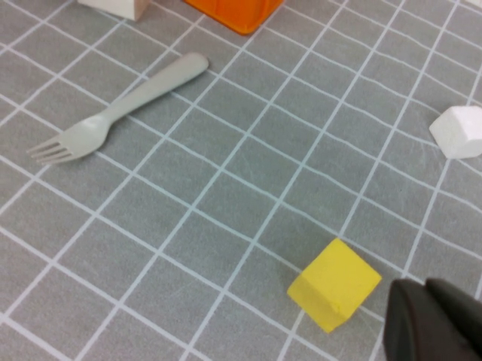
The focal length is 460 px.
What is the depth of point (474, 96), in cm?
39.4
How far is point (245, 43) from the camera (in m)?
0.382
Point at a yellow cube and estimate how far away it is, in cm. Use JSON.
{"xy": [333, 284], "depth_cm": 24.6}
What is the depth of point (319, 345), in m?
0.262
